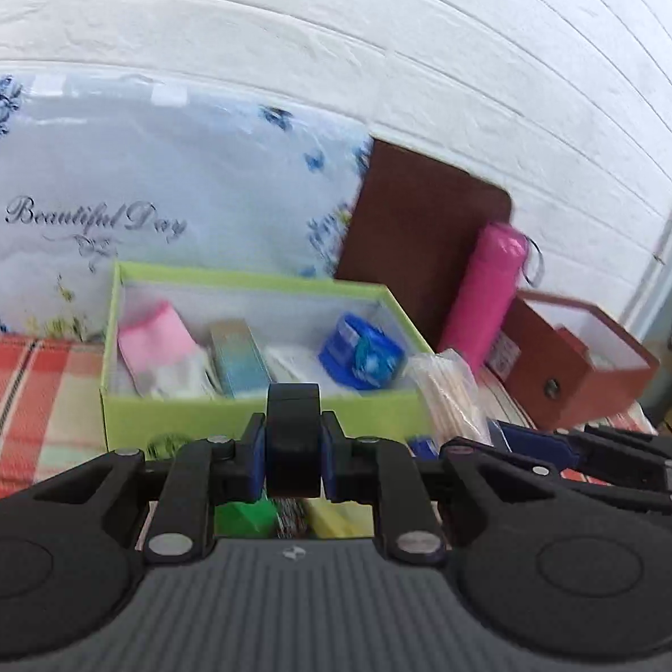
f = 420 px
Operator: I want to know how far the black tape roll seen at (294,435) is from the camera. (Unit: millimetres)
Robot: 132 millimetres
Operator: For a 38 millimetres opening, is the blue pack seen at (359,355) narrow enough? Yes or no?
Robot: no
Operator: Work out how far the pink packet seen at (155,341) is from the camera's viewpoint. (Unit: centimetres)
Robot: 37.8 centimetres
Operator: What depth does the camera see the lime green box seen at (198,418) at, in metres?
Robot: 0.266 metres
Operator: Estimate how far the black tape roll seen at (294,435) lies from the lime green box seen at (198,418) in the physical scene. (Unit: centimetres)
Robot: 15.1 centimetres
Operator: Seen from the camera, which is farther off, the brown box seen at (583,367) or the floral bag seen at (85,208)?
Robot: the brown box
